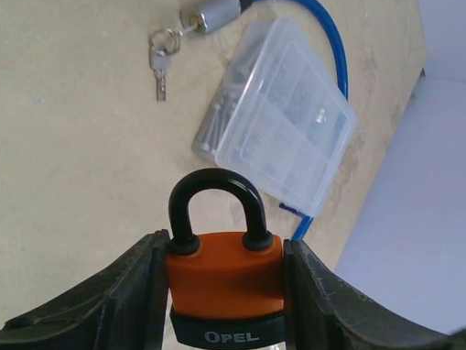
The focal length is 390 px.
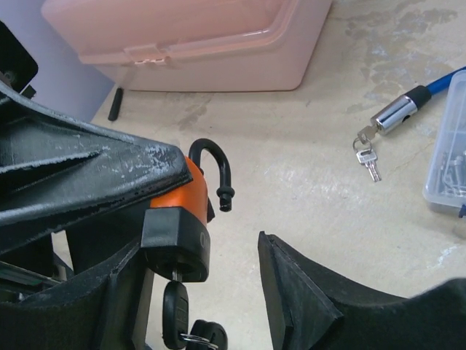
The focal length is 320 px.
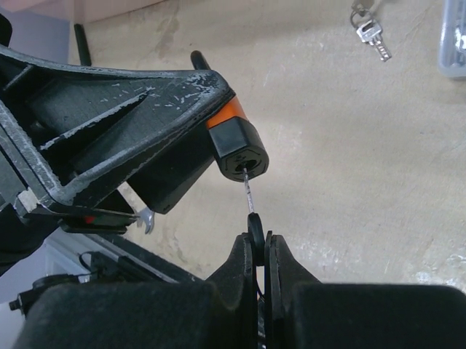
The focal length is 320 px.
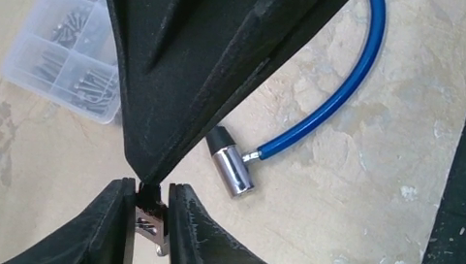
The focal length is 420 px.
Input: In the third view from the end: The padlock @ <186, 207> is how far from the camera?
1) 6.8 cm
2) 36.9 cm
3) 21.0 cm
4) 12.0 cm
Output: 4
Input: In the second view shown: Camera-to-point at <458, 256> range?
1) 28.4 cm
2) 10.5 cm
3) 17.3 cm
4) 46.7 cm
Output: 1
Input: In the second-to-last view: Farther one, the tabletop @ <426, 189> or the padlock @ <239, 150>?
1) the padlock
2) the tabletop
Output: 2
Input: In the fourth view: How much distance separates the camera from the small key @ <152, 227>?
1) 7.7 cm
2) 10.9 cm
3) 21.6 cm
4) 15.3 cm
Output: 4
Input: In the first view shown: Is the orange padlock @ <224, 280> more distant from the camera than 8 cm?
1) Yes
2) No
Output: 1
